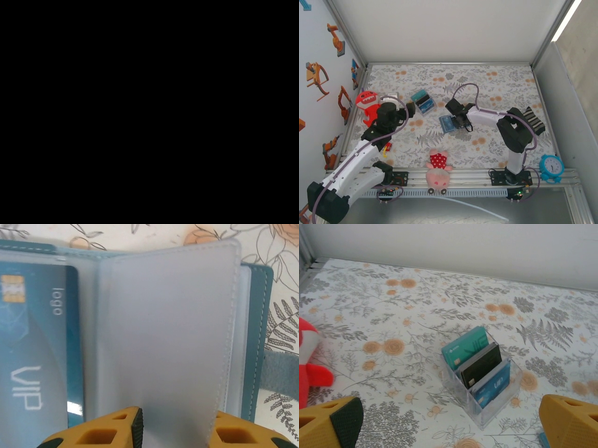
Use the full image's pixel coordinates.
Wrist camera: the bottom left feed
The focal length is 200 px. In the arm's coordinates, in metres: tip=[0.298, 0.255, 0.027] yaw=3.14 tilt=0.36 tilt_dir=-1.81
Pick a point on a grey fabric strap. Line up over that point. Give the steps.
Grey fabric strap: pixel (298, 379)
Going straight down, the gripper lands at: (166, 416)
Gap right in the picture ~ 0.075 m
Gap up in the picture ~ 0.011 m
Picture right, in the arm's axes = (cos(yaw), sin(yaw)) = (cos(3.14), sin(3.14)) = (-1.000, 0.002)
Picture up, in the arm's axes = (-sin(yaw), cos(yaw)) = (-0.002, -1.000)
Move = gap right * picture right + gap up * picture up = 0.075 * (-1.000, 0.002) + 0.011 * (-0.002, -1.000) = (-0.075, -0.011) m
Goal = tip + move = (0.298, 0.255) + (-0.075, -0.011) = (0.223, 0.244) m
Length of the move = sqrt((-0.075)**2 + (-0.011)**2) = 0.076 m
Already lined up (within 0.02 m)? 0.076 >= 0.02, so no
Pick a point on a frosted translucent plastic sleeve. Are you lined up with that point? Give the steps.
Frosted translucent plastic sleeve: pixel (165, 333)
Going straight down, the gripper lands at: (166, 416)
Gap right in the picture ~ -0.001 m
Gap up in the picture ~ 0.039 m
Picture right, in the arm's axes = (cos(yaw), sin(yaw)) = (cos(3.14), sin(3.14)) = (-1.000, 0.002)
Picture up, in the arm's axes = (-sin(yaw), cos(yaw)) = (-0.002, -1.000)
Move = gap right * picture right + gap up * picture up = -0.001 * (-1.000, 0.002) + 0.039 * (-0.002, -1.000) = (0.001, -0.039) m
Goal = tip + move = (0.298, 0.255) + (0.001, -0.039) = (0.299, 0.216) m
Length of the move = sqrt(0.001**2 + (-0.039)**2) = 0.039 m
Lined up (within 0.02 m)? 0.039 >= 0.02, so no
